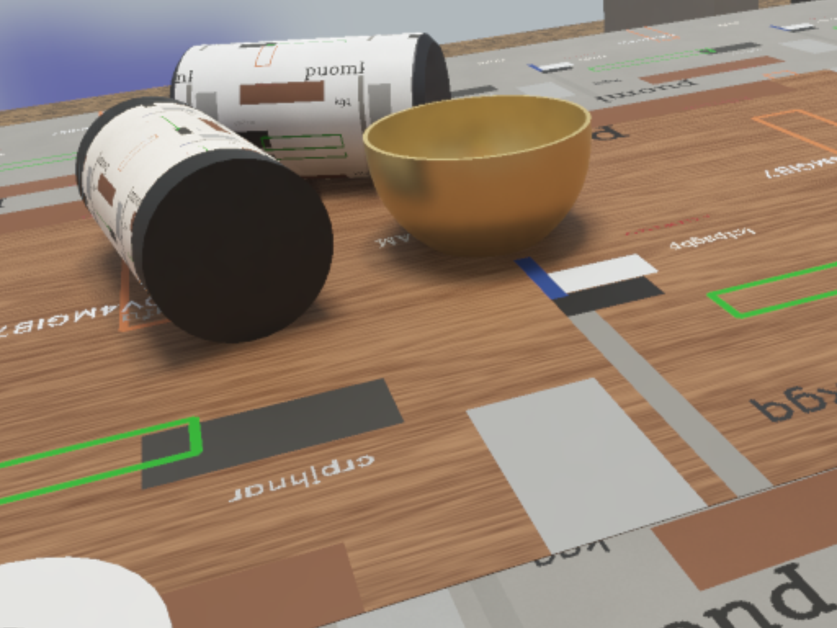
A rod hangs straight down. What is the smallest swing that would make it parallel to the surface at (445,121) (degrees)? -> 4
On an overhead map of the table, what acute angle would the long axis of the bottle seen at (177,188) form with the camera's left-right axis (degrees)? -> 63
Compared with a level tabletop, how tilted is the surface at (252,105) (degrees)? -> 70
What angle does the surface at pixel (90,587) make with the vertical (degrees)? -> 90
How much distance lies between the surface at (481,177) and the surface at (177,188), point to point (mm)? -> 102
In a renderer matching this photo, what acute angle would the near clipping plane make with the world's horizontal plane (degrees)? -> 64
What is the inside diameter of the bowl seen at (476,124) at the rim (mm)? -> 85
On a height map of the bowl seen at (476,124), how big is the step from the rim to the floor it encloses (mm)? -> 44
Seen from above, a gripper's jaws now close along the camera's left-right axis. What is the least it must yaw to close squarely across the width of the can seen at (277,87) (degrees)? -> 74
